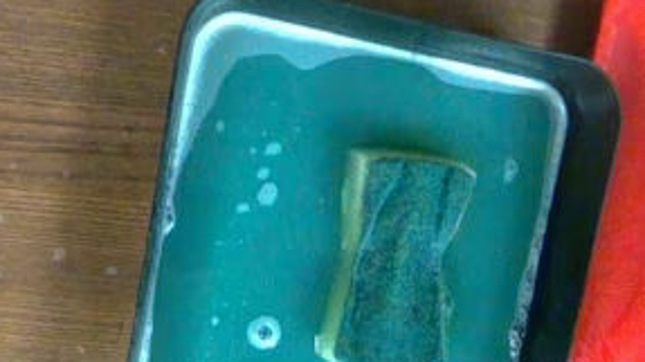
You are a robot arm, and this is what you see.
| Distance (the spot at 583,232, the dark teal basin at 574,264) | 1.5cm |
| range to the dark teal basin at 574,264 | 33.5cm |
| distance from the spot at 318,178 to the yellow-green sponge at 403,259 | 5.1cm |
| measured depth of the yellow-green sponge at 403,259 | 31.7cm |
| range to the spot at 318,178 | 32.3cm |
